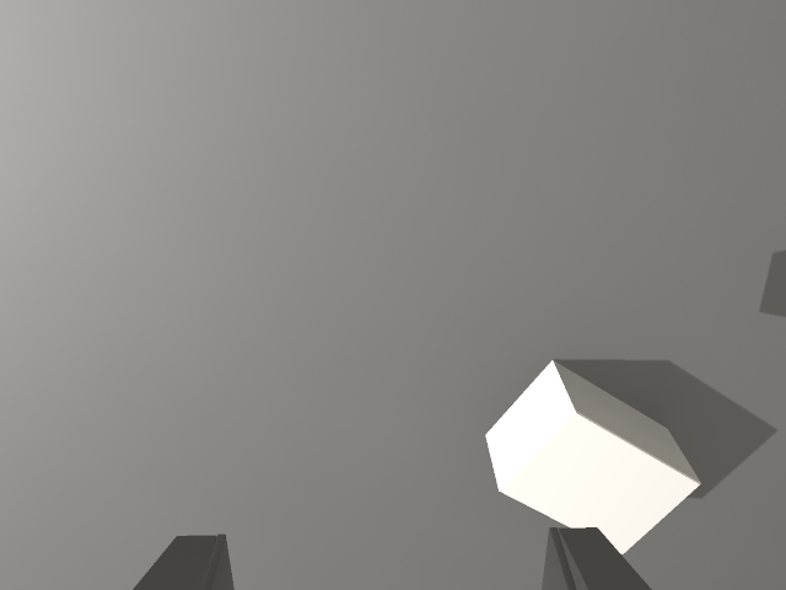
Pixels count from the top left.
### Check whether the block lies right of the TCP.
Yes

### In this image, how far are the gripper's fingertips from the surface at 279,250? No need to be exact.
About 110 mm

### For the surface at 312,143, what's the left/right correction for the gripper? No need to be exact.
19 mm left

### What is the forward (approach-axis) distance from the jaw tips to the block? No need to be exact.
About 80 mm

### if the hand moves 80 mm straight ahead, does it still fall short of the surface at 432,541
Yes

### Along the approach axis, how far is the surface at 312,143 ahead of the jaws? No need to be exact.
About 104 mm

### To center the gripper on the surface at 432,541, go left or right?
Right

